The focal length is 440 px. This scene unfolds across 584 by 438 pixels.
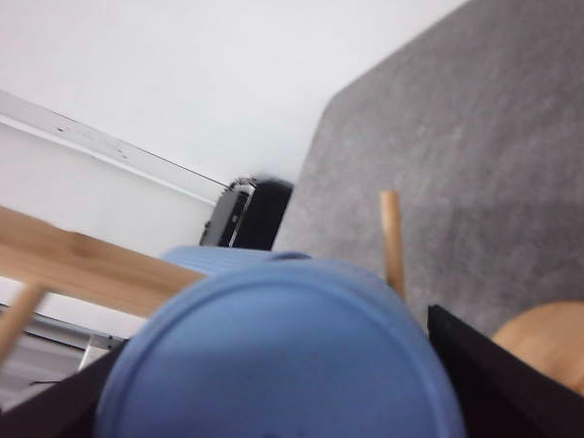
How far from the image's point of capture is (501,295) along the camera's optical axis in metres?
0.36

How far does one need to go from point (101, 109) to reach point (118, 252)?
64.80 inches

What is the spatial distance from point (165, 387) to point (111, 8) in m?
1.14

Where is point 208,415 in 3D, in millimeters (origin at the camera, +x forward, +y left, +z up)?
(69, 13, -30)

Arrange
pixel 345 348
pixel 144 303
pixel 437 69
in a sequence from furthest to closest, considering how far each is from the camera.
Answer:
pixel 437 69 → pixel 144 303 → pixel 345 348

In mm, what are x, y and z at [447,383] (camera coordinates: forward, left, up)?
(71, -25, -27)

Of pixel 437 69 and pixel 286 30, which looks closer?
pixel 437 69

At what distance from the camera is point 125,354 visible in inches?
2.81

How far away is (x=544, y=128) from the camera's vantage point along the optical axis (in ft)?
1.26

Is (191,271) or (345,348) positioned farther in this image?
(191,271)

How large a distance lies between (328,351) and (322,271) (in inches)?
0.47

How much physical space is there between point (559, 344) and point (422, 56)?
0.49 metres

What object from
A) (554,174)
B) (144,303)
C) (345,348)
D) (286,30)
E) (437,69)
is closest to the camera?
(345,348)

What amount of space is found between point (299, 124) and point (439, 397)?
1.18 m

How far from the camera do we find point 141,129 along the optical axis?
1687 millimetres

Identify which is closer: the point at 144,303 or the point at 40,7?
the point at 144,303

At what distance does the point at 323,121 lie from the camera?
97.5cm

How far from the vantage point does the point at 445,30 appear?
61.9 centimetres

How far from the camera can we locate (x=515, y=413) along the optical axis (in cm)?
7.0

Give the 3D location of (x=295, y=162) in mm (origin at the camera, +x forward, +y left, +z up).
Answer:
(1491, -12, 190)

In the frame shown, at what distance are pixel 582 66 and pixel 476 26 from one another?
0.21m

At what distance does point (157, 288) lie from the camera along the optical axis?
180 millimetres

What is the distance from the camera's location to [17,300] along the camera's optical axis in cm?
17.0
